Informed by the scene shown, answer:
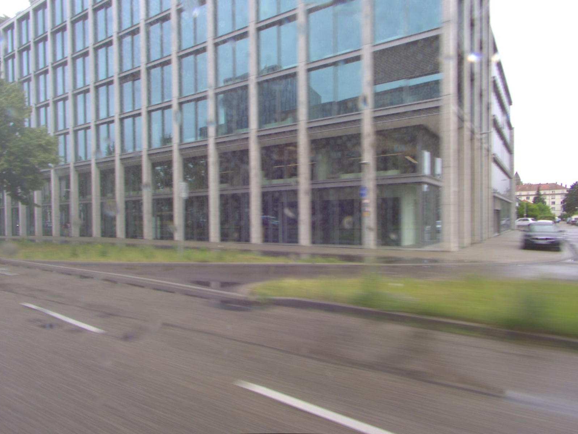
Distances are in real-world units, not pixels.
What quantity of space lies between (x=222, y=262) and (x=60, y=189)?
3281 cm

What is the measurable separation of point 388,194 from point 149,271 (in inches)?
637

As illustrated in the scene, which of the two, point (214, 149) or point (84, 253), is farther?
point (214, 149)

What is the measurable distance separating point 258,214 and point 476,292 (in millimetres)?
18283

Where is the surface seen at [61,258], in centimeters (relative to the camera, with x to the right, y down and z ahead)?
(-955, 166, 1453)

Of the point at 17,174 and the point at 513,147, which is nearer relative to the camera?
the point at 17,174

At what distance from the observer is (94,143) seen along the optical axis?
33.3 meters

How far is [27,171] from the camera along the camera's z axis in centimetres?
2035

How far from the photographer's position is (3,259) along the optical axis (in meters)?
14.4

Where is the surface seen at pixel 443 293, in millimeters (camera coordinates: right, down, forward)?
(2819, 1337, 6539)

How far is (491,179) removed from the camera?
30.6 metres

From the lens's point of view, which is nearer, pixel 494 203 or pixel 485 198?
pixel 485 198

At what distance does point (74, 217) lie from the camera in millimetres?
35126

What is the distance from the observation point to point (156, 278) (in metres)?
9.75

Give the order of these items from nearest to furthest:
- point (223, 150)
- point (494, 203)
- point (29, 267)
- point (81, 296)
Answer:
point (81, 296)
point (29, 267)
point (223, 150)
point (494, 203)

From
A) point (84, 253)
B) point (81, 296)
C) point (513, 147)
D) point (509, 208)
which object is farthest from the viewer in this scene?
point (513, 147)

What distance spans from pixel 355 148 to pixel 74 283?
57.3 feet

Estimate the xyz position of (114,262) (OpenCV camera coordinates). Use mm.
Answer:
(-6740, 1699, 13454)

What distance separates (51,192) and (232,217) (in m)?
28.0

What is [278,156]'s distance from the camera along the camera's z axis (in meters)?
27.1

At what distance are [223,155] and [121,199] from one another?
420 inches

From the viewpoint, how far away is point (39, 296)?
24.4 ft

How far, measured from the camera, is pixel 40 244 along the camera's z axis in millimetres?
21669
